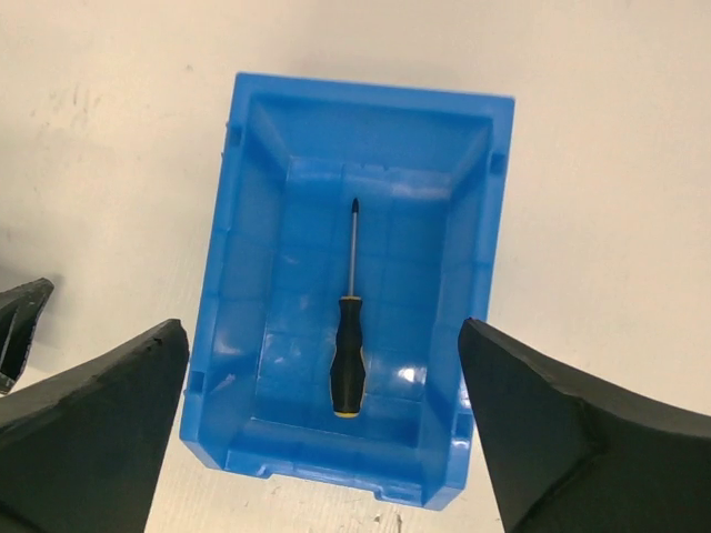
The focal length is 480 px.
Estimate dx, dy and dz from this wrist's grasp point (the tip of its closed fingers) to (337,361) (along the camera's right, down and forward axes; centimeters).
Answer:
(-0.4, 4.8, 18.8)

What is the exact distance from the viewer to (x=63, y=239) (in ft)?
1.184

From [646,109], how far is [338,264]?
25.3 cm

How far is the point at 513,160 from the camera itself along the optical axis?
0.363 metres

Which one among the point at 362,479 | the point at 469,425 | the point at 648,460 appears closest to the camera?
the point at 648,460

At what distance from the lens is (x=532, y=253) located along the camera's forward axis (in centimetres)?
35.8

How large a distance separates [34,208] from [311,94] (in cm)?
25.3

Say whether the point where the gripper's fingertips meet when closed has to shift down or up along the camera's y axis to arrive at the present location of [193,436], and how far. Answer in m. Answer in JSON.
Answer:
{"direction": "down", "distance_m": 0.071}

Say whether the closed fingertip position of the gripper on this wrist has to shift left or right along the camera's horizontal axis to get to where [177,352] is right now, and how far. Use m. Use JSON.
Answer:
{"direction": "left", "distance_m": 0.042}

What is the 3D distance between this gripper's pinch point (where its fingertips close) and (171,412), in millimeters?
51

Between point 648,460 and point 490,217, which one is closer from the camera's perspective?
point 648,460

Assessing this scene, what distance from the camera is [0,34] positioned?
14.94 inches

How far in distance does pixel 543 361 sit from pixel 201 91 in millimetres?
352

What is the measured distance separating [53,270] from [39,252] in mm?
18

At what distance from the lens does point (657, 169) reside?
35.9 cm

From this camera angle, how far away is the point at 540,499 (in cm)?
9.8

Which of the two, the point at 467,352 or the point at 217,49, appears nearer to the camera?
the point at 467,352

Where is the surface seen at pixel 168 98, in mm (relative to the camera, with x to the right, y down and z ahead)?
(-150, -135, 375)

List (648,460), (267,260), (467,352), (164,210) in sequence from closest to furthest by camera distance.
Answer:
(648,460)
(467,352)
(267,260)
(164,210)

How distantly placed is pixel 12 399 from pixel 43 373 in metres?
0.336

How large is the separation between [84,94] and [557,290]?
15.60 inches

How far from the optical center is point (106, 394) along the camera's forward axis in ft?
0.303

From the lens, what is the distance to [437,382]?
1.002 feet

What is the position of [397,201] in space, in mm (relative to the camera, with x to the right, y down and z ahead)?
(31, -49, 363)

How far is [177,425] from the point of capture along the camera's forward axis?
35.1 centimetres

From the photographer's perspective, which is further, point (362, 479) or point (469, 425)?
point (362, 479)

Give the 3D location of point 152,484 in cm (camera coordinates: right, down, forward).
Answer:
(-5.1, 5.5, 11.7)
